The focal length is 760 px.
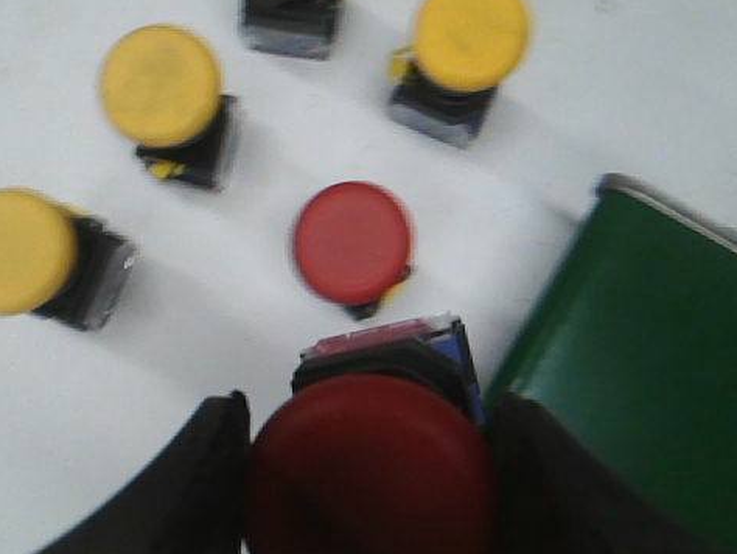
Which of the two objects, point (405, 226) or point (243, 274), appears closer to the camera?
point (405, 226)

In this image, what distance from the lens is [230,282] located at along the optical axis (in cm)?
30.8

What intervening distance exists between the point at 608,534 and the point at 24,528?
0.903 ft

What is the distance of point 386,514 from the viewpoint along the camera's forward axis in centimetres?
11.3

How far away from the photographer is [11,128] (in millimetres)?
312

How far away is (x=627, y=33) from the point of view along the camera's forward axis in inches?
12.76

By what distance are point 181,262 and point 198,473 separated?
22.1cm

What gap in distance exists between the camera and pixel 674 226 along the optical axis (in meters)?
0.243

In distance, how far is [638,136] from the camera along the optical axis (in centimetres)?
32.0

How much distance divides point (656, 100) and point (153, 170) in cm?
20.7

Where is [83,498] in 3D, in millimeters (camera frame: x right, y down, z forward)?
(-111, 86, 298)

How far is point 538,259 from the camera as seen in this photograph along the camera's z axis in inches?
12.33

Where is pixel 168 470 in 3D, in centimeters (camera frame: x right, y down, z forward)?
(-2.5, 2.5, 9.7)

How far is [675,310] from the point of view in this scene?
242 millimetres

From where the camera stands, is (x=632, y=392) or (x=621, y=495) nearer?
(x=621, y=495)

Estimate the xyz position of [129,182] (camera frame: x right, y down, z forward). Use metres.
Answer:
(-0.097, -0.038, 0.311)

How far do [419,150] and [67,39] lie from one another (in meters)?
0.152

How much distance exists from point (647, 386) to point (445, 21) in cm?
13.2

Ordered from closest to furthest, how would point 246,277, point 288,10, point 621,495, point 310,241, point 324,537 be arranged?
point 621,495, point 324,537, point 310,241, point 288,10, point 246,277

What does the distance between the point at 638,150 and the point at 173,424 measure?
220mm

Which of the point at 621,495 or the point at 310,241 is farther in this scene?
the point at 310,241

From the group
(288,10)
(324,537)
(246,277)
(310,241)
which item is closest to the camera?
(324,537)

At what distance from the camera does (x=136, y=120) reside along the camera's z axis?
0.237 meters
